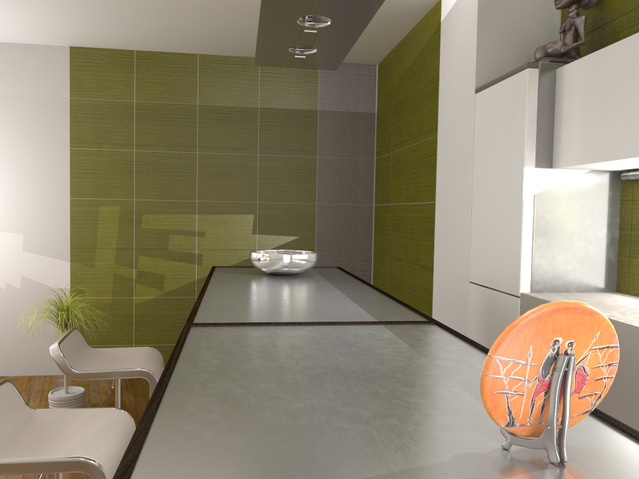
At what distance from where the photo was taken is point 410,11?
11.9 feet

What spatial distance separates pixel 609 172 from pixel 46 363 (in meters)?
4.43

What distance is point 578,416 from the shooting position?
69cm

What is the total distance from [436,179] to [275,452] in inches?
117

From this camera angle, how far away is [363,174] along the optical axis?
16.4 feet

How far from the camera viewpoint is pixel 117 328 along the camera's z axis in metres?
4.74

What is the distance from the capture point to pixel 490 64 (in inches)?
115

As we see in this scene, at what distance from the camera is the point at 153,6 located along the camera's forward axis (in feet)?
11.9

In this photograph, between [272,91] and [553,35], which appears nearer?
[553,35]

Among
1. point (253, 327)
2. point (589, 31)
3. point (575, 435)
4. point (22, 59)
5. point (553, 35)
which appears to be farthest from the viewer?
point (22, 59)

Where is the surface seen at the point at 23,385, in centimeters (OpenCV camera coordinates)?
(-235, 116, 439)

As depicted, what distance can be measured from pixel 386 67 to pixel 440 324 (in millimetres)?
3632

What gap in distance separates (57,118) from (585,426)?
4.76m

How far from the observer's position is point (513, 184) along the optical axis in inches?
98.3

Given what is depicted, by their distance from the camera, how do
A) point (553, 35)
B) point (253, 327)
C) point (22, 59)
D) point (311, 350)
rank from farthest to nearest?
point (22, 59), point (553, 35), point (253, 327), point (311, 350)

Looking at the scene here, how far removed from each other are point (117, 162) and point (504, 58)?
3216 millimetres

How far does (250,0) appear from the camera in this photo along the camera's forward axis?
3.51m

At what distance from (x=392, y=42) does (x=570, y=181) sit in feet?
7.64

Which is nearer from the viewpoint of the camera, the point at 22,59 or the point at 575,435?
the point at 575,435

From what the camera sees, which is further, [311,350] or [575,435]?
[311,350]

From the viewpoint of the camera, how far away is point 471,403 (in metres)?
0.85

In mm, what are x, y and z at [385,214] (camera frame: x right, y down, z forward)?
(555, -206, 4622)

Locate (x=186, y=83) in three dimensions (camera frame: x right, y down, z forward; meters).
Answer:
(-1.13, -1.33, 4.72)
